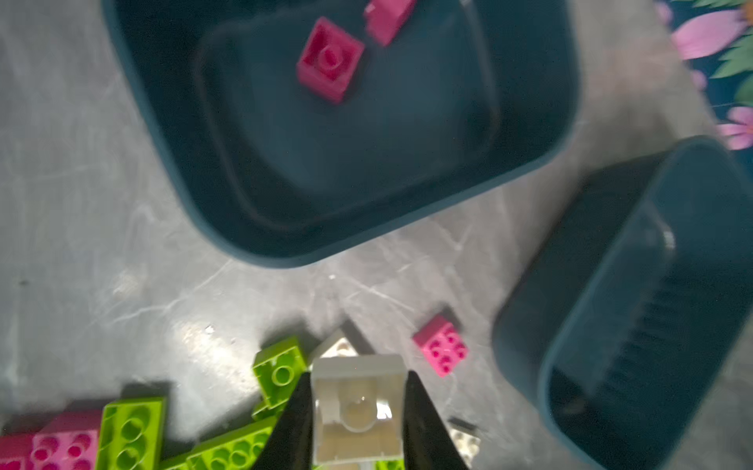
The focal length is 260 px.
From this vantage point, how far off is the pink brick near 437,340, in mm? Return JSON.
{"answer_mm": 209}
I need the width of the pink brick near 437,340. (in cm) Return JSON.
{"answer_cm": 3.1}
